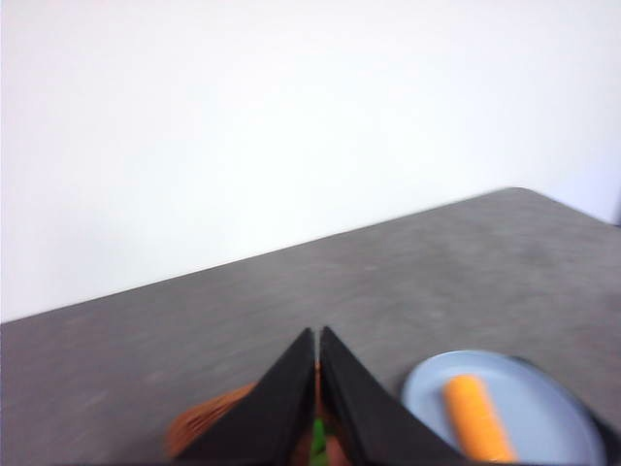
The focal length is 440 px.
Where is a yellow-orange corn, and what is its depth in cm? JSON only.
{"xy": [477, 417], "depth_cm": 47.9}
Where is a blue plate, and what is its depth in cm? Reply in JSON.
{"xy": [563, 427], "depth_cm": 50.6}
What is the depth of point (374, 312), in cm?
69.2
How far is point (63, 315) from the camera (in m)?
0.656
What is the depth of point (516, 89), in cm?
95.4
